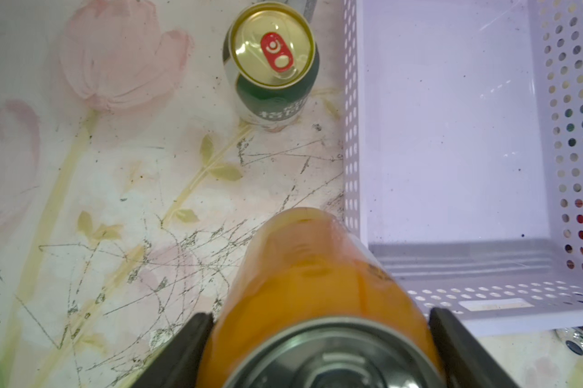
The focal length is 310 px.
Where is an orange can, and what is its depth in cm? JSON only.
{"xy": [321, 356], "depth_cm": 6.4}
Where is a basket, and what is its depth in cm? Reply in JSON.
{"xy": [491, 206], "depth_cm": 33.3}
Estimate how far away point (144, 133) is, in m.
0.28
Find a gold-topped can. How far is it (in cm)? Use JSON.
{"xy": [269, 47], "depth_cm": 19.4}
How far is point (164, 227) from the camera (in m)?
0.27
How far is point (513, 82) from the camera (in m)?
0.36
